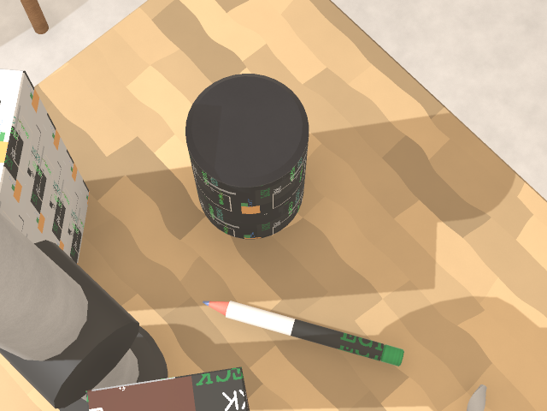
**Question:** How far from pixel 120,365 is pixel 216,143?
A: 7.4 centimeters
B: 26.2 centimeters
C: 13.9 centimeters
D: 49.4 centimeters
**Answer:** C

**Question:** Report the point-to-point distance between the can near 248,154 and the marker near 308,331.
A: 5.1 centimeters
B: 8.3 centimeters
C: 3.1 centimeters
D: 13.5 centimeters
**Answer:** D

**Question:** What depth does the camera see pixel 149,98 at?
A: 67.6 centimeters
B: 129.8 centimeters
**Answer:** A

**Question:** How much distance separates the camera from the marker near 308,331?
A: 60.7 centimeters
B: 38.1 centimeters
C: 15.0 centimeters
D: 23.9 centimeters
**Answer:** A

**Question:** Let me know the depth of the can near 248,154.
A: 35.8 centimeters
B: 54.3 centimeters
**Answer:** B

**Question:** Could you work out the distance between pixel 291,197 and pixel 514,67?
A: 207.1 centimeters
B: 125.7 centimeters
**Answer:** B

